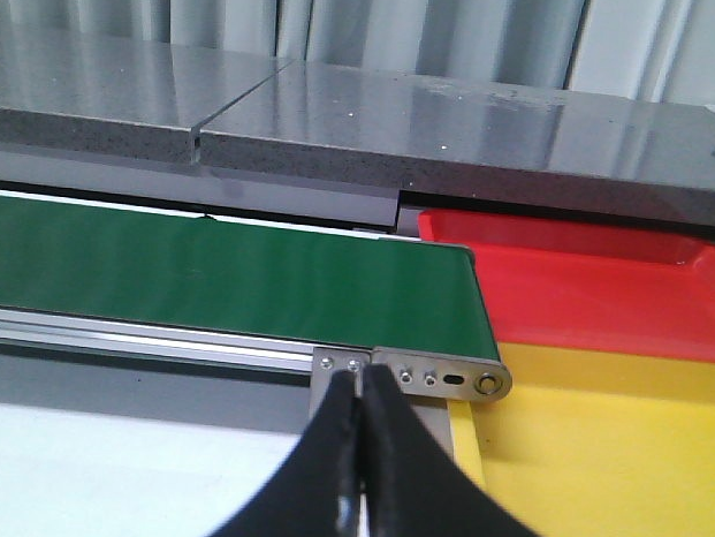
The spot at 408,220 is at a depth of 64.5 cm.
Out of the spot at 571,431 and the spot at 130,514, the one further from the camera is the spot at 571,431.
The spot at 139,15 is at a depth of 115.9 cm.
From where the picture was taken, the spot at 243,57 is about 109.4 cm away.
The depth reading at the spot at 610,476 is 34.5 cm.
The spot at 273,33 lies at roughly 115.6 cm from the camera.
